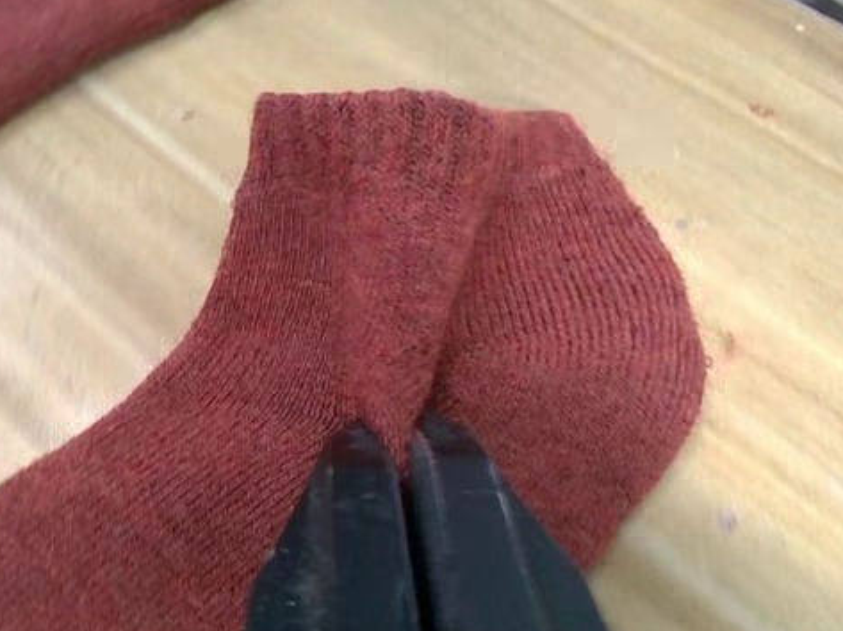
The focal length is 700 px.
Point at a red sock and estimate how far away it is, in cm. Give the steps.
Position in the image: (571, 366)
Edges: (455, 311), (704, 372)
Size in the image = √((704 − 455)² + (372 − 311)²) = 256 px
Real size ≈ 4.0 cm
Distance from the camera = focal length × real size ÷ size in the image = 700 × 4.0 ÷ 256 = 10.9 cm
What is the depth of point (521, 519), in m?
0.072
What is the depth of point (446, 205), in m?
0.113
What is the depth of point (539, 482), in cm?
10.0
